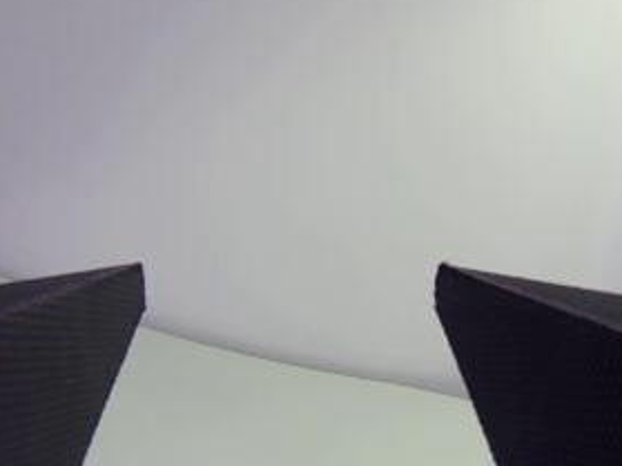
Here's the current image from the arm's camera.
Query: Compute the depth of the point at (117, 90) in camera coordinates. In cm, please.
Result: 68
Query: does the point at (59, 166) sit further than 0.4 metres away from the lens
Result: yep
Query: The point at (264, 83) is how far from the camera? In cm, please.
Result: 68
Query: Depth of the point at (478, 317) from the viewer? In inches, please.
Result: 4
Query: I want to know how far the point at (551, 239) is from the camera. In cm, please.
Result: 72
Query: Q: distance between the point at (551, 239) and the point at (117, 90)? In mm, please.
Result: 691
